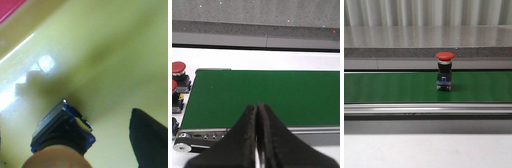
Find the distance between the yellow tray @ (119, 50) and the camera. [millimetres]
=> Its depth is about 163 mm.
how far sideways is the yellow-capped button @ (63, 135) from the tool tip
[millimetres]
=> I'd say 3 mm left.
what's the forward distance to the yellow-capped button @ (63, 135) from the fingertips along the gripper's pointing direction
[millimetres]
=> Around 12 mm forward.
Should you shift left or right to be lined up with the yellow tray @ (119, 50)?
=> Right, no doubt.
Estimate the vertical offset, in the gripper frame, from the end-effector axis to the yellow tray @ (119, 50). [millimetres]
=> 28 mm up in the wrist view.
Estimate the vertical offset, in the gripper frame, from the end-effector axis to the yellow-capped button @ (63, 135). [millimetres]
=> Shift 16 mm down to line up.
